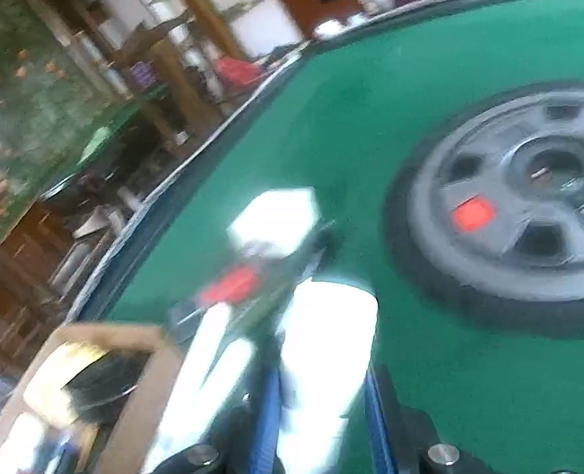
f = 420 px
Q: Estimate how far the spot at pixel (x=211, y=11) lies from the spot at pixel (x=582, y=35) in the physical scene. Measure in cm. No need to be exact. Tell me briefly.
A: 298 cm
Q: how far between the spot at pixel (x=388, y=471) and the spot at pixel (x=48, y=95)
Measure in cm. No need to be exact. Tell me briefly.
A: Around 358 cm.
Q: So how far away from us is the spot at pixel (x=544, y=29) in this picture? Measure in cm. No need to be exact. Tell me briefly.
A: About 36 cm.
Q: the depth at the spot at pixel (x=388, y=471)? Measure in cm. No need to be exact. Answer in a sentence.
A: The spot at pixel (x=388, y=471) sits about 8 cm away.
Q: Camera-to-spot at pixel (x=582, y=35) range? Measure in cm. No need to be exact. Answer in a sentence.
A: It's 31 cm away.
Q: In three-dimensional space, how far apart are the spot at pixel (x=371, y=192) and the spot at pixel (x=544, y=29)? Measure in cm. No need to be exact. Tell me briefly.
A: Looks like 30 cm.
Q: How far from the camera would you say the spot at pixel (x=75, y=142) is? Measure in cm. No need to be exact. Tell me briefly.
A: Close to 296 cm.
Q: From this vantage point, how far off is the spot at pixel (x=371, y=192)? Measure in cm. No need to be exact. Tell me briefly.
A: 31 cm.
